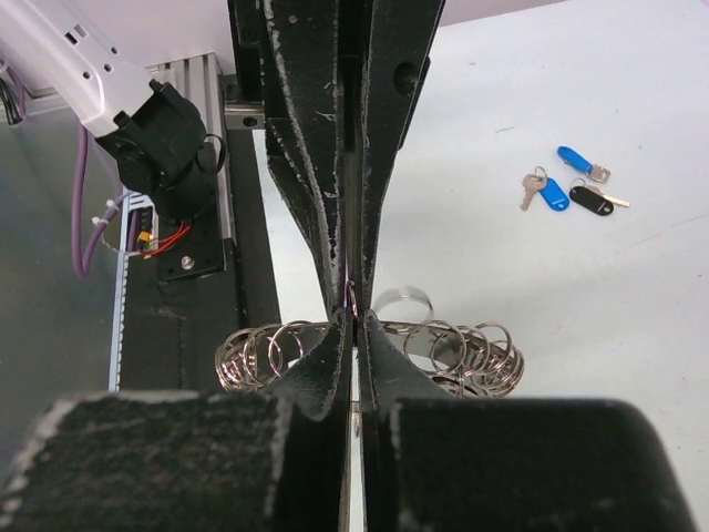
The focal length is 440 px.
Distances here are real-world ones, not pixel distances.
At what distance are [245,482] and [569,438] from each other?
0.02m

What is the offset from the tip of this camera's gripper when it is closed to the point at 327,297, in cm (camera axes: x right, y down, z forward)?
(-1.1, -0.6, 1.0)

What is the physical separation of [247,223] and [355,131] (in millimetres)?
391

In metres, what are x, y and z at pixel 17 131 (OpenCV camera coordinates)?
(-0.500, -0.200, 0.625)

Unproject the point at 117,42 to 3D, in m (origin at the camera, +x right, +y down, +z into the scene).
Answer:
(-0.359, -0.336, 0.637)

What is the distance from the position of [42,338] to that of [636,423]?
0.54m

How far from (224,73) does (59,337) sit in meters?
0.47

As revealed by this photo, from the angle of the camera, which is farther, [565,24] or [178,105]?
[565,24]

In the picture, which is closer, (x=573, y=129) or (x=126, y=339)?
(x=126, y=339)

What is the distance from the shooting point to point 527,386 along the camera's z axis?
1.252 ft

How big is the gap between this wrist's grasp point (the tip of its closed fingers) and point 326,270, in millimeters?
20

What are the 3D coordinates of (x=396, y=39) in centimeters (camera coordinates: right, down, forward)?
(1.1, -6.8, 12.8)

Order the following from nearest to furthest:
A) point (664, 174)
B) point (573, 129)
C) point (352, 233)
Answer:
point (352, 233), point (664, 174), point (573, 129)

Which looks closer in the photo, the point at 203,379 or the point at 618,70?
the point at 203,379

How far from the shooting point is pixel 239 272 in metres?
0.47

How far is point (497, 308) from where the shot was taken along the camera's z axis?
42.3cm

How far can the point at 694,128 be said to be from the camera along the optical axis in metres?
0.52

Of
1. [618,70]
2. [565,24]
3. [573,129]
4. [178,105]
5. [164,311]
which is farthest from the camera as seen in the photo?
[565,24]

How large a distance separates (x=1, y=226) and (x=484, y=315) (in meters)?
0.58

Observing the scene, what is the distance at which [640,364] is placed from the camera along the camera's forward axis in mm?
383

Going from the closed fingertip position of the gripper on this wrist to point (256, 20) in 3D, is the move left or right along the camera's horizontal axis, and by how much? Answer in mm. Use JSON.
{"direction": "left", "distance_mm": 34}

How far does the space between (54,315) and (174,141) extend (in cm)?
23.2

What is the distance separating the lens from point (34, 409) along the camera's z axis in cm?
40.4

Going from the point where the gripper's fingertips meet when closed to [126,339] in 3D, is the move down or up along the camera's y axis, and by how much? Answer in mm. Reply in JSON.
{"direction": "down", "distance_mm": 54}

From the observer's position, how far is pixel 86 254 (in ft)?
1.56

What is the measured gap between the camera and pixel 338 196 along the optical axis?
0.14 m

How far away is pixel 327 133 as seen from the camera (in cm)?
13.7
